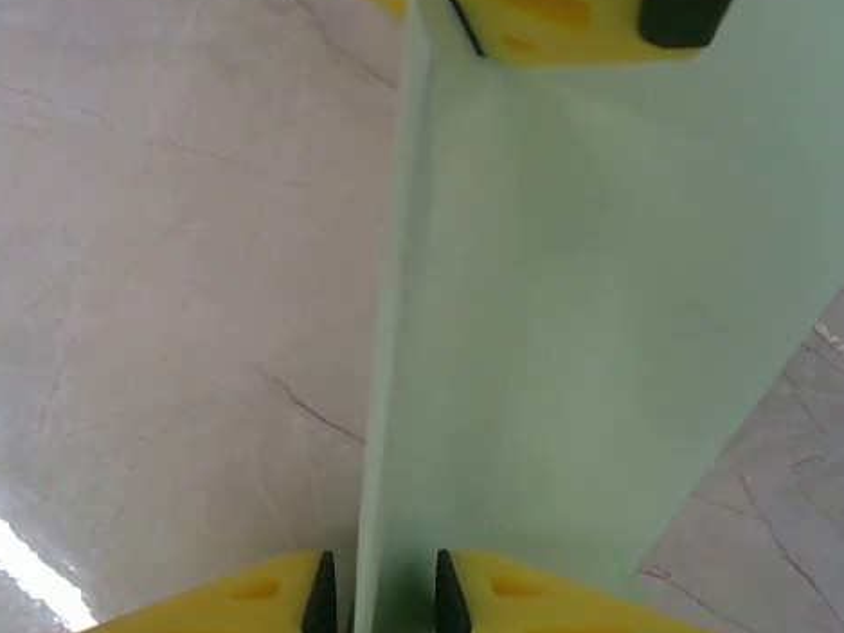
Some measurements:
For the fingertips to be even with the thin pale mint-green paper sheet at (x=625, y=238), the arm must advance 31 millimetres.
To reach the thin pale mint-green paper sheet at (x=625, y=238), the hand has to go right.
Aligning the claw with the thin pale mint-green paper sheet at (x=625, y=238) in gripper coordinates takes 35 millimetres right and 37 millimetres up.
